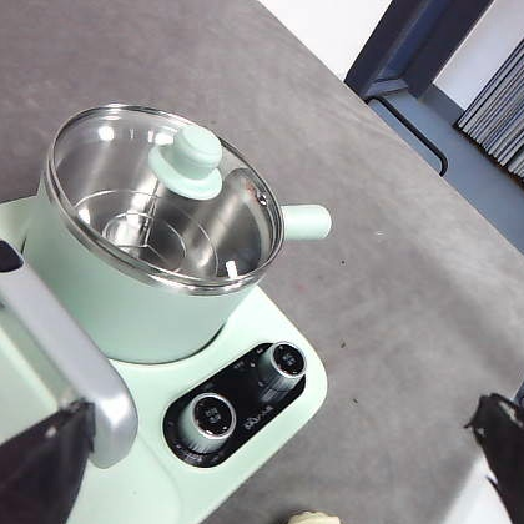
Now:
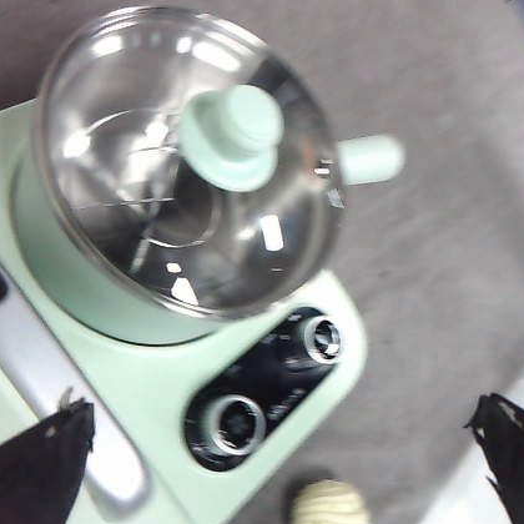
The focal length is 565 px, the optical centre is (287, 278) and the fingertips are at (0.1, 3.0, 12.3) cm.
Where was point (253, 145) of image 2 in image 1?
[203, 157]
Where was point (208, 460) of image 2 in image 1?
[188, 457]
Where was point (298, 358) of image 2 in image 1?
[266, 377]
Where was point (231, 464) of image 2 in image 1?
[210, 463]
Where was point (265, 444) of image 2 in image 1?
[241, 448]
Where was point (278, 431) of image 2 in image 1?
[254, 438]
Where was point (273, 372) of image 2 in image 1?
[244, 387]
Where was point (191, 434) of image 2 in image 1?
[172, 435]
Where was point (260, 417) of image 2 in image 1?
[233, 414]
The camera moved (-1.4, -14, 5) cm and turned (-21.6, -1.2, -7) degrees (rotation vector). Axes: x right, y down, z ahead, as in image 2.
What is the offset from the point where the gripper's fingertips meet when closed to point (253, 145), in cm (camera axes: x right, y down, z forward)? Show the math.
Same point in image 1: (203, 157)
Lens distortion: small
Without the rotation = (203, 157) rotated by (21.6, 1.2, 7) degrees = (234, -109)
Parallax in y = -109 - 145 = -254 px
Pixels from centre = -109 - 278 = -387 px
Depth = (focal length * move down - pixels from centre * move ahead) / parallax = (565 * (-14) - (-387) * 5) / (-254) = (-7910 - (-1935)) / (-254) = -5975 / (-254) = 23.5 cm
Right of the camera = (x - centre x) * depth / focal length = (253 - 287) * 23.5 / 565 = -1.4 cm
Down from the camera = (y - centre y) * depth / focal length = (145 - 278) * 23.5 / 565 = -5.5 cm
Offset = (right, down, depth) - fingertips = (-1.4, -5.5, 23.5) - (0.1, 3.0, 12.3) = (-1.5, -8.5, 11.2) cm
Would the fingertips close on that exact spot? no
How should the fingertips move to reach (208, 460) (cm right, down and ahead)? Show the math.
Same point in image 1: (188, 457)
Lens distortion: small
Without the rotation = (188, 457) rotated by (21.6, 1.2, 7) degrees = (197, 227)
Parallax in y = 227 - 460 = -233 px
Pixels from centre = 227 - 278 = -51 px
Depth = (focal length * move down - pixels from centre * move ahead) / parallax = (565 * (-14) - (-51) * 5) / (-233) = (-7910 - (-255)) / (-233) = -7655 / (-233) = 32.9 cm
Right of the camera = (x - centre x) * depth / focal length = (208 - 287) * 32.9 / 565 = -4.6 cm
Down from the camera = (y - centre y) * depth / focal length = (460 - 278) * 32.9 / 565 = 10.6 cm
Offset = (right, down, depth) - fingertips = (-4.6, 10.6, 32.9) - (0.1, 3.0, 12.3) = (-4.7, 7.6, 20.6) cm
Would the fingertips close on that exact spot? no
